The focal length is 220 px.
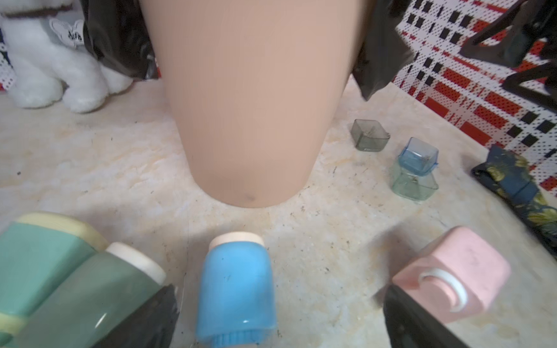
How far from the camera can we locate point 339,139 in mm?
414

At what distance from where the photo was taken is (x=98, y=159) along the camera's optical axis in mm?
305

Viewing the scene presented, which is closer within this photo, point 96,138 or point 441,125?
point 96,138

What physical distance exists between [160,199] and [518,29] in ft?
1.309

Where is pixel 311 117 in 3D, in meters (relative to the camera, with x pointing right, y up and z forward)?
(0.031, 0.049, 0.202)

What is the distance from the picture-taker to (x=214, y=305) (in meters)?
0.148

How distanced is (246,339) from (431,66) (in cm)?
74.3

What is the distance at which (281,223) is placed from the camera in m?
0.280

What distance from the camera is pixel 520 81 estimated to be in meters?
0.261

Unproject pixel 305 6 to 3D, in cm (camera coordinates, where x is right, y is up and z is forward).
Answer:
(1.6, 9.4, 13.0)

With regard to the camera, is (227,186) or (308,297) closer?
(308,297)

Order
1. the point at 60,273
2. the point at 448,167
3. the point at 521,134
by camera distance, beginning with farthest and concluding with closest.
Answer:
the point at 521,134, the point at 448,167, the point at 60,273

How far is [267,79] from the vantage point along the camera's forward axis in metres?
0.160

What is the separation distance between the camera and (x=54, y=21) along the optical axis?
29.9 cm

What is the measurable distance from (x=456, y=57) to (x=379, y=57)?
1.822 feet

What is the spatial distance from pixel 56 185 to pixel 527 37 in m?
0.516

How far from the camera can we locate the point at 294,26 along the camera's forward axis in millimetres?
137

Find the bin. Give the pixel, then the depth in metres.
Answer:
(253, 102), 0.173 metres
